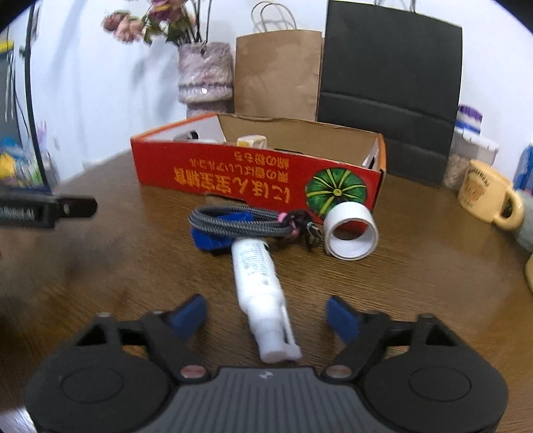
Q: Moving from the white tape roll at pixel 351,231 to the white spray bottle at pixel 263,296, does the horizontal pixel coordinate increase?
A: no
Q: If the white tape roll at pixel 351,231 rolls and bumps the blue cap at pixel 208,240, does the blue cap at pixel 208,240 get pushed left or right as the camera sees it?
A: left
